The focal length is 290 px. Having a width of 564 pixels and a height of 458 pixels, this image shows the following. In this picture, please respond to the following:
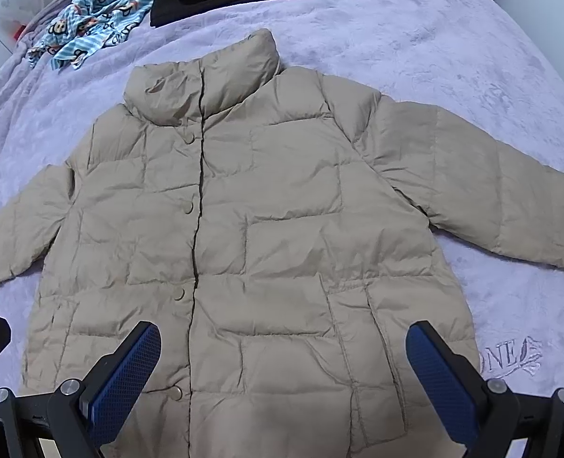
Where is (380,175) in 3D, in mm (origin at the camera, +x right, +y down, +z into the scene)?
(105, -57, 294)

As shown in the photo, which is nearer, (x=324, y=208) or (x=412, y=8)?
(x=324, y=208)

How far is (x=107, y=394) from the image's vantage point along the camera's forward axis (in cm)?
6.4

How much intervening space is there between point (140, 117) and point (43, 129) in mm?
338

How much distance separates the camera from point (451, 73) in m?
0.37

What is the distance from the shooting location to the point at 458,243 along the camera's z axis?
0.941ft

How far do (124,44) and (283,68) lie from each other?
40.0 centimetres

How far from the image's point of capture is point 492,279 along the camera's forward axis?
10.51 inches

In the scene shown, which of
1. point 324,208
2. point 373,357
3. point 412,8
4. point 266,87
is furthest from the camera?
point 412,8

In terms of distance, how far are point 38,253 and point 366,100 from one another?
1.736 feet

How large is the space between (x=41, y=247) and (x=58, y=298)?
100 millimetres

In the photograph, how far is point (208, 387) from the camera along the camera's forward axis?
0.792ft

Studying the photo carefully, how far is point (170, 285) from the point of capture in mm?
298

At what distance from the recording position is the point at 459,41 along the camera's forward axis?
0.39m

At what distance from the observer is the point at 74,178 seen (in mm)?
378

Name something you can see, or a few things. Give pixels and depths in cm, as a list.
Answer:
- beige quilted puffer jacket (270, 221): 30.6 cm

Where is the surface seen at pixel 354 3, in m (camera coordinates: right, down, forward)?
(0.146, -0.463, 0.449)

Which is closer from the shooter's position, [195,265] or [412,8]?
[195,265]
